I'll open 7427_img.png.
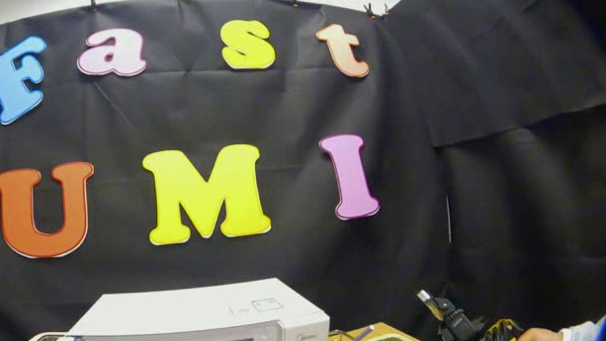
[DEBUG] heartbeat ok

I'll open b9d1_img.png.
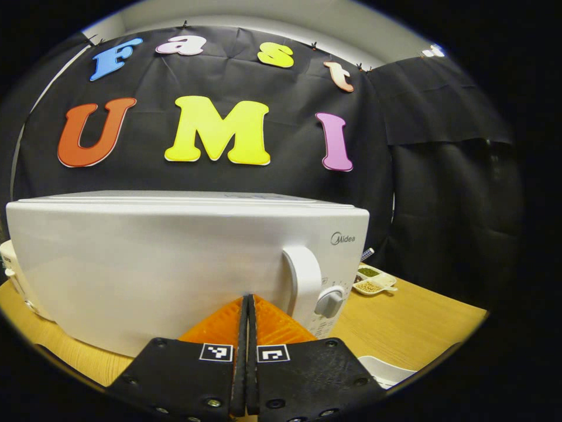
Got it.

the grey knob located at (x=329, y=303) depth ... 0.161 m
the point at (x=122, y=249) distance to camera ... 0.087 m
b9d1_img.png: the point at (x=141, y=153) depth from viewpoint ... 0.418 m
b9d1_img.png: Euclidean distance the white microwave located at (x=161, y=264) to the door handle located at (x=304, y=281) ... 0.099 m
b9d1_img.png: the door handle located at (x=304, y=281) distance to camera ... 0.121 m
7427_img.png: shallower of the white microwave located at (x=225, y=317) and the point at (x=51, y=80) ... the white microwave located at (x=225, y=317)
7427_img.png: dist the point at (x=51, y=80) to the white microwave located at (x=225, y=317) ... 0.905 m
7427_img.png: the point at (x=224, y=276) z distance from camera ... 0.774 m
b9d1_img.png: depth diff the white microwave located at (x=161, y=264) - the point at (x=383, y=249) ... -0.757 m
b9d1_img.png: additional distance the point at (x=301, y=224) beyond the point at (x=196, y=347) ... 0.087 m
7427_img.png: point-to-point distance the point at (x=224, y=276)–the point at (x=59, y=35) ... 1.036 m
